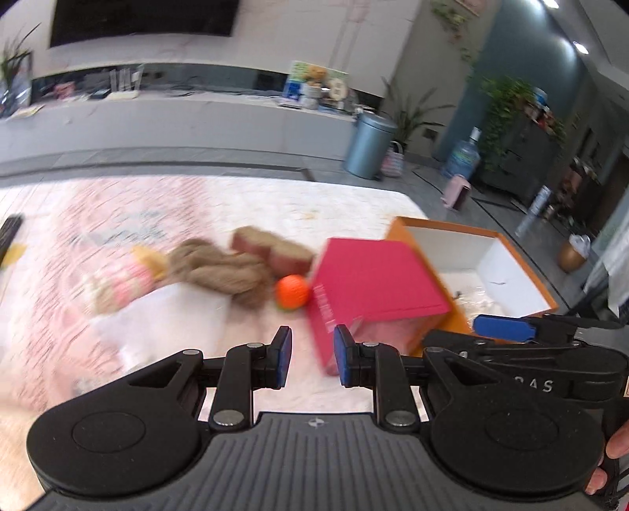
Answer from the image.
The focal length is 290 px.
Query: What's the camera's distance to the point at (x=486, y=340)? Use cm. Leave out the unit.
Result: 14.9
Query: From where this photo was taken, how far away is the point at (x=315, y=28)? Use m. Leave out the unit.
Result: 1.398
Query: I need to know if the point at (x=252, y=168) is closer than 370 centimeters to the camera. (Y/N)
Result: Y
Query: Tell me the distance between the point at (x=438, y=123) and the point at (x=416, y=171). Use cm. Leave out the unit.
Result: 51.6
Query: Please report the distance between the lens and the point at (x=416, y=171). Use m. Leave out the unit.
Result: 2.228
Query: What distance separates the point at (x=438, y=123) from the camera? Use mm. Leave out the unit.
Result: 2172
